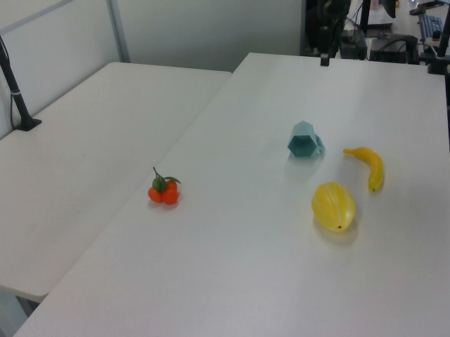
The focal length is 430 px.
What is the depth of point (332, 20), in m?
1.023
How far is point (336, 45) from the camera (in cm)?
113.8
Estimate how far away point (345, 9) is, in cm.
101.6
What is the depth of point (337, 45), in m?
1.136
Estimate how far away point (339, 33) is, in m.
1.098
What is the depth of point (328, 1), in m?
1.006
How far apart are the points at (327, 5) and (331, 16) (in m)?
0.028
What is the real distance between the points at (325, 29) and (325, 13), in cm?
4.0
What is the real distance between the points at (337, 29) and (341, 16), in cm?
3.6
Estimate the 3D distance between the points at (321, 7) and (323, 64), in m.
0.137
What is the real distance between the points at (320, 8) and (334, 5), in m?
0.035
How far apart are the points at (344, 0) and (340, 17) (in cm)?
4.0
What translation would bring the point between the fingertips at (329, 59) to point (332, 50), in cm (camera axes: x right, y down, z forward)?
1.6, -3.1, 2.6
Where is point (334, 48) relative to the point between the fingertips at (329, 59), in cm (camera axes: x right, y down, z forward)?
1.8, -3.5, 2.1
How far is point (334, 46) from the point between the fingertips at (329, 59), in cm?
4.7
